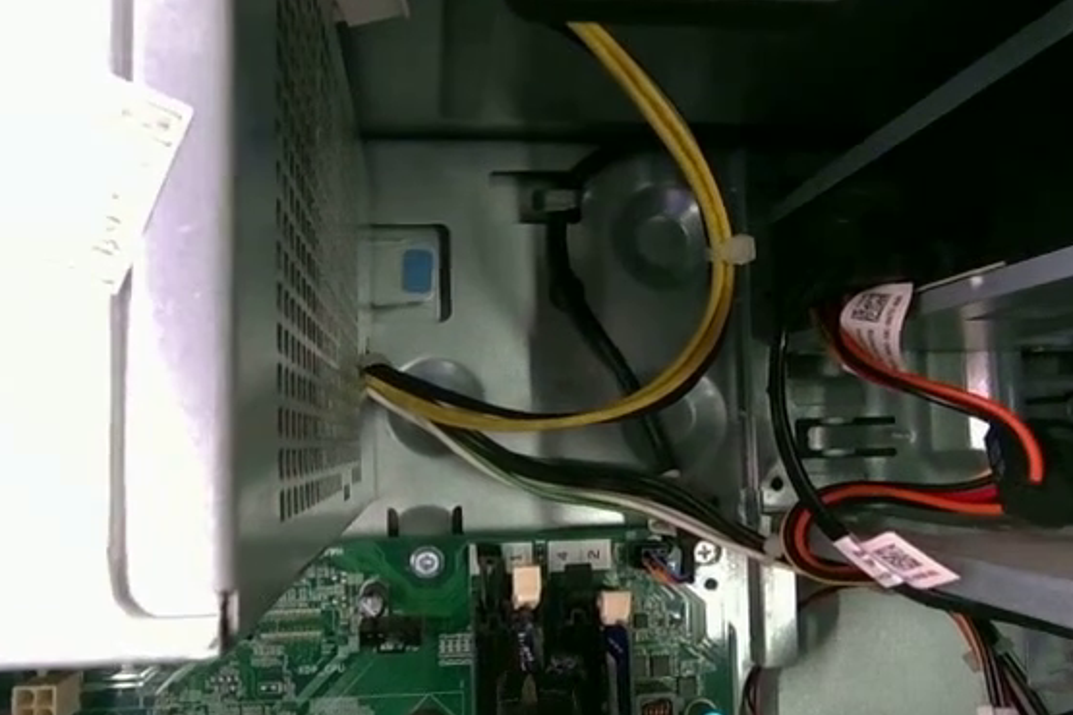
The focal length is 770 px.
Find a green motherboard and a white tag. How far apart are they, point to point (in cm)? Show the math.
Green motherboard: pixel (352, 667), depth ≈ 19.3 cm
White tag: pixel (872, 315), depth ≈ 14.9 cm
Gap in the image plane ≈ 13.8 cm
Depth gap = 19.3 - 14.9 = 4.4 cm
Total distance = sqrt(gap in the image plane^2 + depth gap^2) = sqrt(13.8^2 + 4.4^2) = 14.5 cm
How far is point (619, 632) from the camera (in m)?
0.183
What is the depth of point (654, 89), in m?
0.131
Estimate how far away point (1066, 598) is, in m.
0.108
